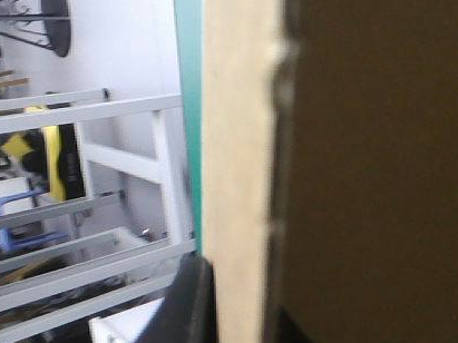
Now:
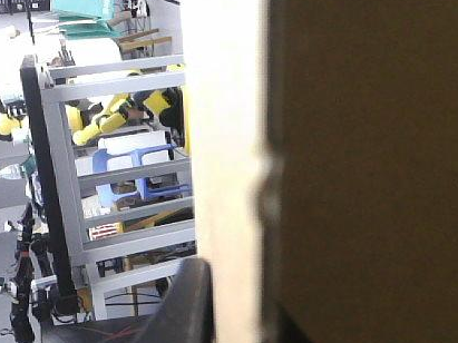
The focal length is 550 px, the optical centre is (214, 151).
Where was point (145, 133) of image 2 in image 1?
[2, 181]
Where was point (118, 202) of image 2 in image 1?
out of view
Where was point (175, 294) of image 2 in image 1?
on the gripper
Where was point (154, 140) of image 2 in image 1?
[14, 188]
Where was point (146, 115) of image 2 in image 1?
[2, 161]
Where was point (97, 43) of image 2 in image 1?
out of view
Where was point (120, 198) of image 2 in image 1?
out of view
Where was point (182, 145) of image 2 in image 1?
[48, 190]
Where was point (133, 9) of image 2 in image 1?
out of view
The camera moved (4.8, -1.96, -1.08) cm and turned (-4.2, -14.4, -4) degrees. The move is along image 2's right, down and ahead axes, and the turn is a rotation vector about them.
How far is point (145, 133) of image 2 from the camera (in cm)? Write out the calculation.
In image 1: (2, 181)
Lens distortion: small
With the camera's turn undone = (2, 181) rotated by (4.2, 14.4, 4) degrees = (150, 131)
Disparity in x = 150 - 145 = 5 px, too small to triangulate
Depth by eye ~ 368.4 cm
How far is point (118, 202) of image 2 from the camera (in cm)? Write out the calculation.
In image 1: out of view, so can't triangulate
Depth by eye ~ 351.5 cm
